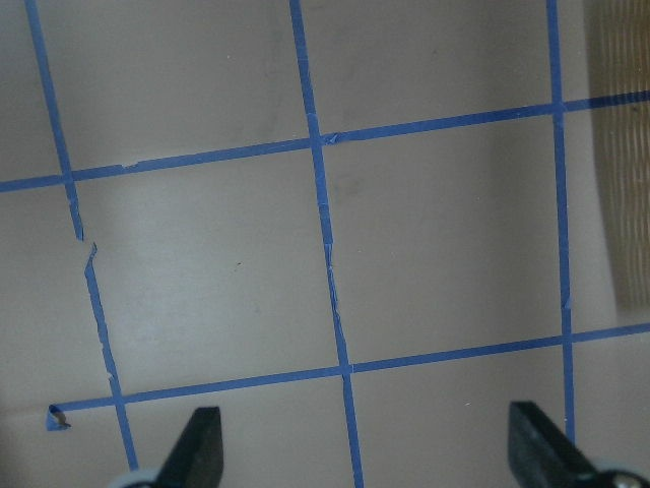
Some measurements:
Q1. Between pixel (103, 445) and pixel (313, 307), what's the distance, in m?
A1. 0.280 meters

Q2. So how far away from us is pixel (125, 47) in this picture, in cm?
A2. 43.8 centimeters

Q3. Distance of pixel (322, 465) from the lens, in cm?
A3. 52.4 centimeters

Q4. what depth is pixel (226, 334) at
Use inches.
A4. 19.4 inches

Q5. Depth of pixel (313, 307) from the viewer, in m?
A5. 0.490 meters

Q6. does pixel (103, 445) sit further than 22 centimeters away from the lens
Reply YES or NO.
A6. YES

